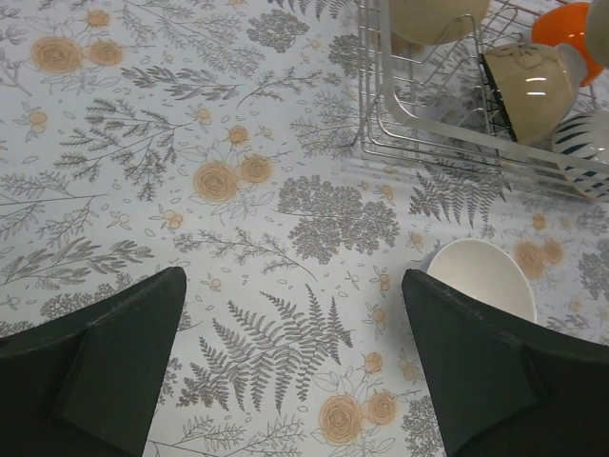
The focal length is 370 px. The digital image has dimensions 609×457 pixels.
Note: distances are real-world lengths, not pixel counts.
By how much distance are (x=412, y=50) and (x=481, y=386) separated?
47.3cm

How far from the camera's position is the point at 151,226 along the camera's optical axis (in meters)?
0.318

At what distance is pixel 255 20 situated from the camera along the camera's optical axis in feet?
1.340

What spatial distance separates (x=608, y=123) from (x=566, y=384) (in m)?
0.500

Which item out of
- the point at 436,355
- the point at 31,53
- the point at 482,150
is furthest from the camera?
the point at 482,150

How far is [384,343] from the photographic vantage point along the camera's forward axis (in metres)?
0.353

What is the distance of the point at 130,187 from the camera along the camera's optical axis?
32.1cm

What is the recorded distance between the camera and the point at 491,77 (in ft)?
1.161

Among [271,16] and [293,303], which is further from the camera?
[271,16]

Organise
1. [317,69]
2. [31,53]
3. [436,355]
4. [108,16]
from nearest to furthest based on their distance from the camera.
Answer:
[436,355] < [31,53] < [108,16] < [317,69]

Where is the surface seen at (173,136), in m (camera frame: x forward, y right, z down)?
(0.345, -0.114, -0.088)

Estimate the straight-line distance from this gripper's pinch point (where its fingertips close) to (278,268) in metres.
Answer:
0.193

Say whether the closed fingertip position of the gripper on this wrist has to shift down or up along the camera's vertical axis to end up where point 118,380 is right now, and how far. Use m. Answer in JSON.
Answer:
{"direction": "down", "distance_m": 0.020}

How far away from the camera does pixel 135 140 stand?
334mm

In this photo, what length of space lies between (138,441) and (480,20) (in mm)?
471

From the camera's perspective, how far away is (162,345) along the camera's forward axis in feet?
0.412

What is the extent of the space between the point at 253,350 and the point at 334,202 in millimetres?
162

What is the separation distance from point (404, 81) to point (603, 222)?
0.327 meters

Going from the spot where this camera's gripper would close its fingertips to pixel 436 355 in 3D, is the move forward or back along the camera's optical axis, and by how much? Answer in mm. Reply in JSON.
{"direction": "back", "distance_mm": 33}

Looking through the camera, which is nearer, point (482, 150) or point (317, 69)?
point (317, 69)

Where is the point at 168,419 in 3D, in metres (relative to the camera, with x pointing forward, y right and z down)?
(0.284, -0.098, 0.143)

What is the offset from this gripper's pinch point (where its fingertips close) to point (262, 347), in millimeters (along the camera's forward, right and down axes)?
(169, -28, 81)

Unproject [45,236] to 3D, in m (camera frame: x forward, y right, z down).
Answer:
(0.292, -0.199, 0.004)

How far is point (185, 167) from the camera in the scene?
341 millimetres

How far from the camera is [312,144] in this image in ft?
1.270

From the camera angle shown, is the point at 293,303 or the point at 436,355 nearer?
the point at 436,355

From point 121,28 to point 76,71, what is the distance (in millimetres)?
65
